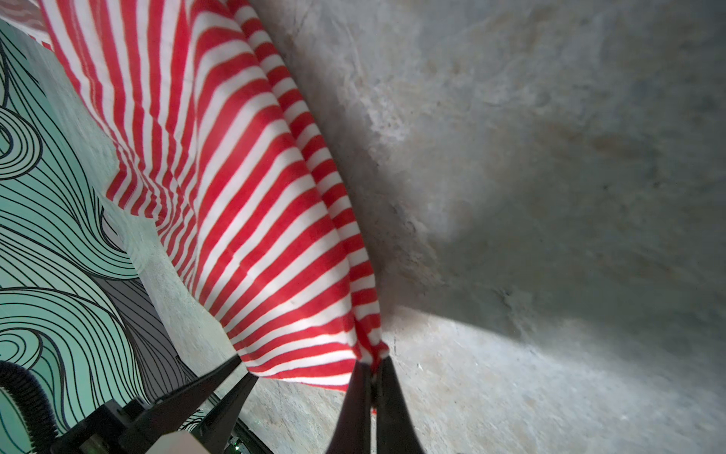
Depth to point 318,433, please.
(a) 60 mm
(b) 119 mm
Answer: a
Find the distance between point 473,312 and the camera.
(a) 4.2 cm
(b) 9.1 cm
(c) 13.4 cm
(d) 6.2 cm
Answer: b
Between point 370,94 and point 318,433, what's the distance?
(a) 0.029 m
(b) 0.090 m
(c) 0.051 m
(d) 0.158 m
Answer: b
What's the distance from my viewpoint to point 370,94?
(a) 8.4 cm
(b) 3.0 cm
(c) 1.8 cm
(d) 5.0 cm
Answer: a
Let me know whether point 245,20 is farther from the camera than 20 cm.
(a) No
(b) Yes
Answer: a
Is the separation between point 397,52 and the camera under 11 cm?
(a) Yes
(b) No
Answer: a
